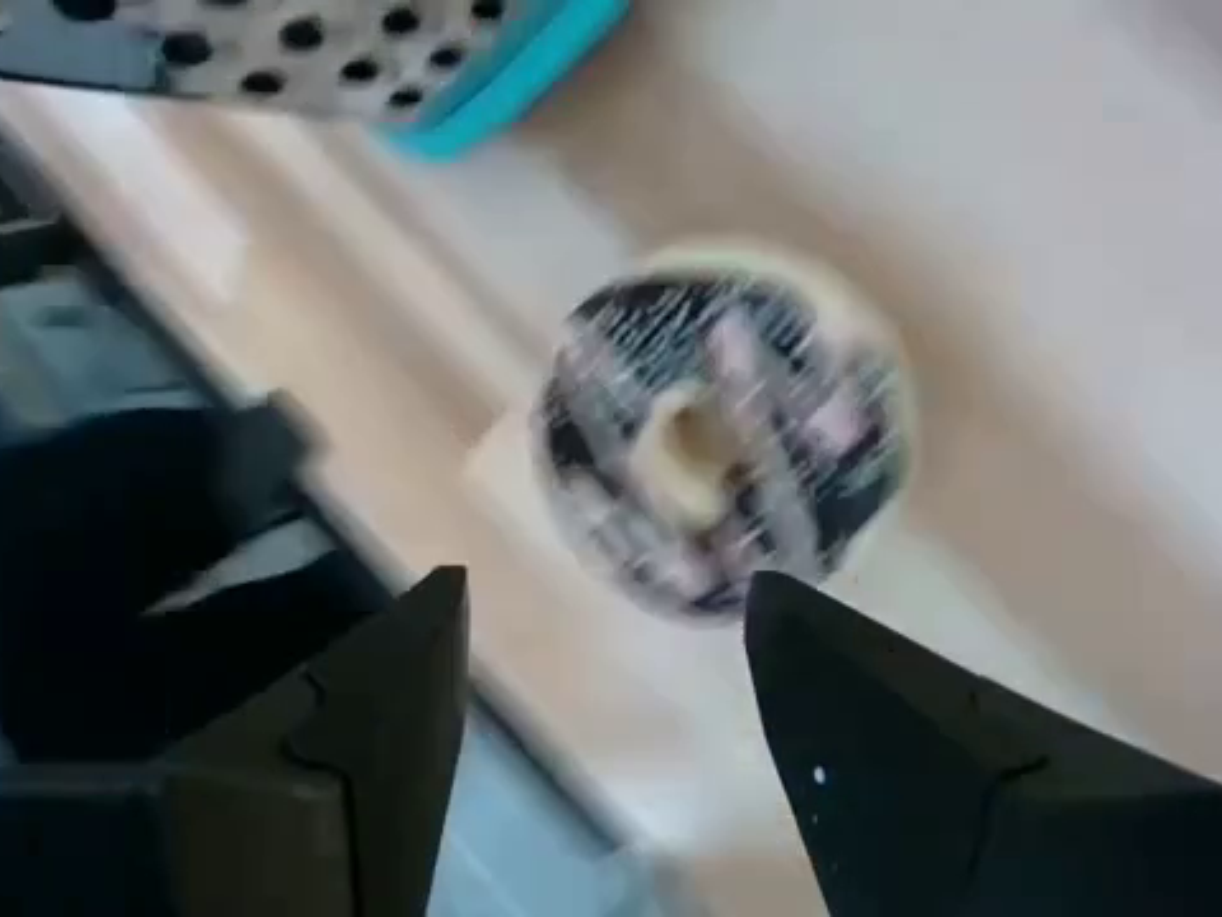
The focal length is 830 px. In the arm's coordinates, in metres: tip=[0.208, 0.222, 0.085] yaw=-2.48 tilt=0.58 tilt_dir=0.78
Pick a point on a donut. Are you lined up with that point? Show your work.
Donut: at (716, 434)
Where the gripper would land: (784, 435)
Gap right in the picture ≈ -0.015 m
Gap up in the picture ≈ -0.003 m
Picture right, in the arm's axes = (cos(yaw), sin(yaw)) = (cos(-2.48), sin(-2.48)) = (-0.789, -0.614)
Picture up, in the arm's axes = (-sin(yaw), cos(yaw)) = (0.614, -0.789)
Move = gap right * picture right + gap up * picture up = -0.015 * (-0.789, -0.614) + (-0.003) * (0.614, -0.789) = (0.010, 0.012) m
Target = tip + move = (0.208, 0.222) + (0.010, 0.012) = (0.218, 0.234) m
Length of the move = sqrt(0.010^2 + 0.012^2) = 0.016 m
Lined up (within 0.02 m)? 0.016 < 0.02, so yes
